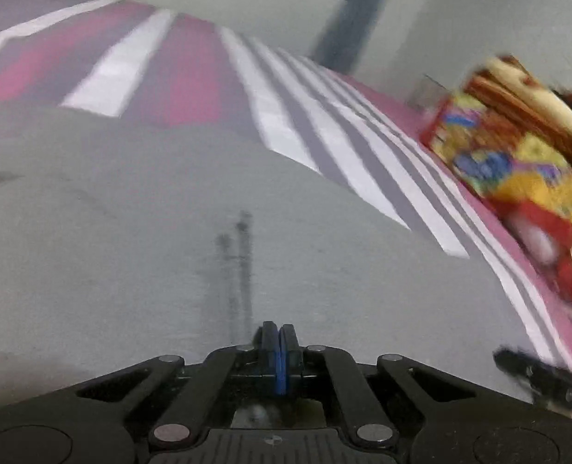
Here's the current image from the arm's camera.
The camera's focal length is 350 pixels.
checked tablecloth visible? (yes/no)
No.
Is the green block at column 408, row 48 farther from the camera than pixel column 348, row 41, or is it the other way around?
I'd need a view that shows the green block, and this one doesn't.
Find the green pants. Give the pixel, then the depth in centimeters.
I can't find the green pants in this picture.
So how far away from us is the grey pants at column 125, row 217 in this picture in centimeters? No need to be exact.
Approximately 16 centimetres.
